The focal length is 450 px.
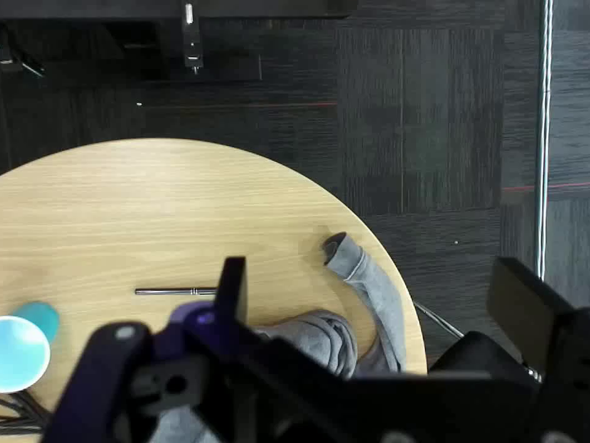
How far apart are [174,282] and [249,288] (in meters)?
0.120

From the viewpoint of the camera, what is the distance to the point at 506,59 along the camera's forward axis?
5.378ft

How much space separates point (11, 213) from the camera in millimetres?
627

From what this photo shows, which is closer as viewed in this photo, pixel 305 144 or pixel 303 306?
pixel 303 306

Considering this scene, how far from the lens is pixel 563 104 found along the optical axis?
5.671 feet

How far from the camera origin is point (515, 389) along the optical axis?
94mm

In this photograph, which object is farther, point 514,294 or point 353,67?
point 353,67

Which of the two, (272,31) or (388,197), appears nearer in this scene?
(272,31)

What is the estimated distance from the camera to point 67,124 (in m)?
1.325

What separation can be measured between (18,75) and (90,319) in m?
0.955

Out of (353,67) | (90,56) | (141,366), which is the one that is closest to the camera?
(141,366)

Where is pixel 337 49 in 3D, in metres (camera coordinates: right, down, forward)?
(0.138, -0.560, 1.475)

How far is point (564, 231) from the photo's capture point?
181.7 cm

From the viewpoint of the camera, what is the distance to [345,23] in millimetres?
1468

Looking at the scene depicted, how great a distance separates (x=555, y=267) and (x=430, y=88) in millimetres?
901

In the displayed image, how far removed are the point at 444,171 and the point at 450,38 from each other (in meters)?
0.458

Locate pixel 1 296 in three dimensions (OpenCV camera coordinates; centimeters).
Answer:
(-42.5, 10.9, 64.1)

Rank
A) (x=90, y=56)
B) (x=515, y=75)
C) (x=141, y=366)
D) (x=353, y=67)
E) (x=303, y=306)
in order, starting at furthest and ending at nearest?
1. (x=515, y=75)
2. (x=353, y=67)
3. (x=90, y=56)
4. (x=303, y=306)
5. (x=141, y=366)

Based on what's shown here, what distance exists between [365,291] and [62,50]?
1164 millimetres

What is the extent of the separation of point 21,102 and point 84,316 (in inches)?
36.04

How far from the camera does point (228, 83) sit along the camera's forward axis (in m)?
1.414

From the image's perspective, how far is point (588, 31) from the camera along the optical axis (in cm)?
171.0

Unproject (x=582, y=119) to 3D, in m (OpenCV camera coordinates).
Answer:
(1.100, -0.392, 1.759)
